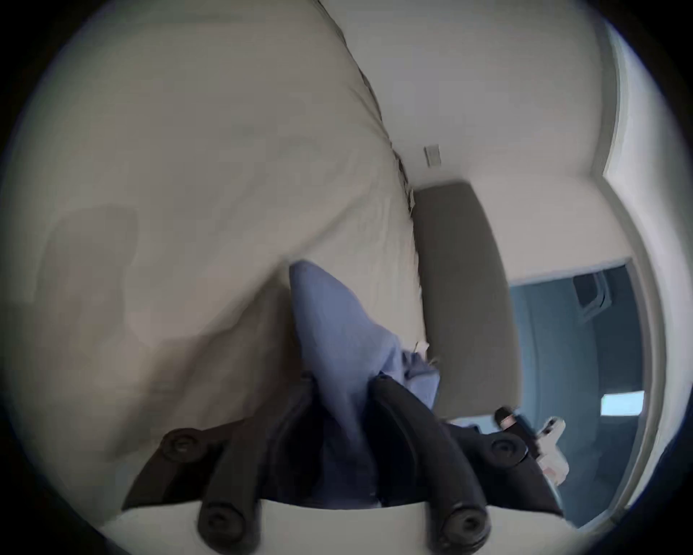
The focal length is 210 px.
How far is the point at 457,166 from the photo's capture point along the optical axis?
120.8 centimetres

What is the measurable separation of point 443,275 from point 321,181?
1019mm

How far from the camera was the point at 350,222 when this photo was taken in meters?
0.25

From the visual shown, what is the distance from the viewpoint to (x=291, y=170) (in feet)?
0.49

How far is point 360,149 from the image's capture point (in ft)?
1.16

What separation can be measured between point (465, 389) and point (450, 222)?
0.97 m

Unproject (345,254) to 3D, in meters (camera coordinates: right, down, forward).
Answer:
(-0.002, -0.026, 0.228)

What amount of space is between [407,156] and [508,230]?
0.86 m

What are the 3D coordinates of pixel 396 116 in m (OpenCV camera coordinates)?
(0.298, -0.981, 0.967)

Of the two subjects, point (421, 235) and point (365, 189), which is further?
point (421, 235)

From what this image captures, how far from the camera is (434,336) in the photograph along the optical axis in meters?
0.92

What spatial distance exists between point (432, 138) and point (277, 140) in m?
1.37

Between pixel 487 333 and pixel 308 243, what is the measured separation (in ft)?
3.27

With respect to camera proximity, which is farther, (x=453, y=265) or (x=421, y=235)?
(x=421, y=235)

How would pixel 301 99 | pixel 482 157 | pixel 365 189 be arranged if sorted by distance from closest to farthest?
1. pixel 301 99
2. pixel 365 189
3. pixel 482 157

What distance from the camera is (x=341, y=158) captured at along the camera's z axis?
253 mm

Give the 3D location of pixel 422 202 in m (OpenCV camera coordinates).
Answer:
(0.542, -0.548, 1.352)

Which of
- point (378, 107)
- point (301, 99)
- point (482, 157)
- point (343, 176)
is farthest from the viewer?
point (482, 157)

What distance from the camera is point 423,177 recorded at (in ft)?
4.43

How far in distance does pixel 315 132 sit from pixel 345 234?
126 mm

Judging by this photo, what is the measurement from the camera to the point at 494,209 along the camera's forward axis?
1.19 meters

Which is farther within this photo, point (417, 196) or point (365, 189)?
point (417, 196)

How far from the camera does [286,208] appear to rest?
14.3 cm
